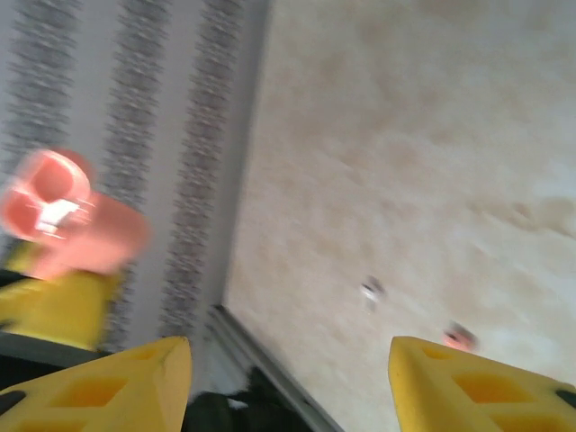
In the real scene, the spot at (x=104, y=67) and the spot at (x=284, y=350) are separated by 54.7 centimeters, point to point.
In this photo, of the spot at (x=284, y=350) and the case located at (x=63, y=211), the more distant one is the spot at (x=284, y=350).
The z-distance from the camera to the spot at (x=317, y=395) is 44.8 centimeters.
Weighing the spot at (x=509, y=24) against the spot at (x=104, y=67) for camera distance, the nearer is the spot at (x=509, y=24).
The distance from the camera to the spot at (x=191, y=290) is 74.4 centimeters.
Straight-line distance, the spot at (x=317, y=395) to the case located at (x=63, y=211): 39.7 centimeters.
